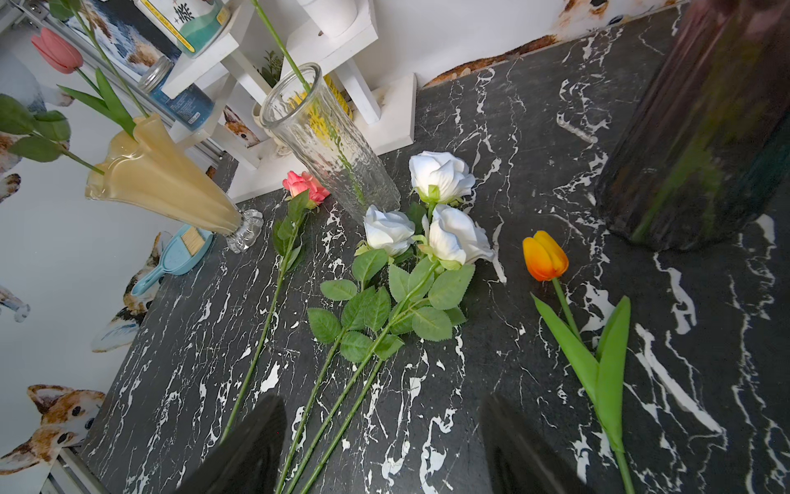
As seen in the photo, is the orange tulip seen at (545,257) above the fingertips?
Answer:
yes
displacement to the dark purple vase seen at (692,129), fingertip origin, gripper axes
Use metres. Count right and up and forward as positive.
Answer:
[+0.18, +0.07, +0.11]
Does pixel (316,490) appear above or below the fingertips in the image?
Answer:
below
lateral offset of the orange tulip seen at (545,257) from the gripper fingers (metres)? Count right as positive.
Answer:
+0.15
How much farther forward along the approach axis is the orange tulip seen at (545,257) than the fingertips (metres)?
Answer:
0.16
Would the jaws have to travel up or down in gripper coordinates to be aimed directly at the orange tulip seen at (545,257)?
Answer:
down
